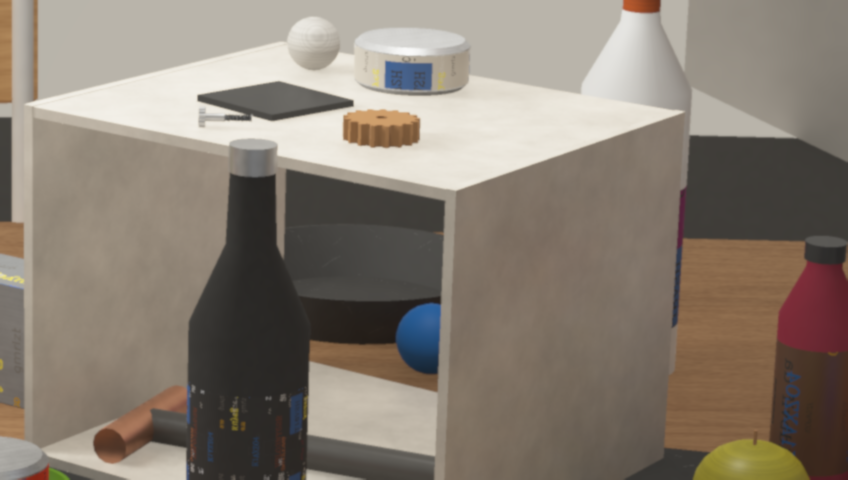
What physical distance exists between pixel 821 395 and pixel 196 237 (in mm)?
493

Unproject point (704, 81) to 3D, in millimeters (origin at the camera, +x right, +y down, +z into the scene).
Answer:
(699, -395, 7087)

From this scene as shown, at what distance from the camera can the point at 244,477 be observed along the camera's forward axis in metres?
1.759

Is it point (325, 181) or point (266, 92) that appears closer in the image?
point (266, 92)

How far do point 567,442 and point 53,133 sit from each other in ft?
1.386

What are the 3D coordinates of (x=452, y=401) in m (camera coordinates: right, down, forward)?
(0.018, 0.105, 1.842)

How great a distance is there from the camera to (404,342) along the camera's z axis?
226.4 centimetres

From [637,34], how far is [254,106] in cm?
38.5

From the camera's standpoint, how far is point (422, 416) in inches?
85.07

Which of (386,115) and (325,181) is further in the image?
(325,181)

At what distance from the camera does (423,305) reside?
2.277m

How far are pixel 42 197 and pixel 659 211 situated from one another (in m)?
0.439

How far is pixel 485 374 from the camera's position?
1872 mm

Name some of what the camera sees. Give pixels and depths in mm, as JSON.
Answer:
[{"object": "gear", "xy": [381, 128], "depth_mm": 1904}, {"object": "can", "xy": [411, 61], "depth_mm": 2053}]

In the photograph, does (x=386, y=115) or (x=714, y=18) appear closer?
(x=386, y=115)

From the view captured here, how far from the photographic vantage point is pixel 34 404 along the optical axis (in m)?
2.045

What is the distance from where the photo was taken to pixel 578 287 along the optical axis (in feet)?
6.421

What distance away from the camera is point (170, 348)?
85.45 inches
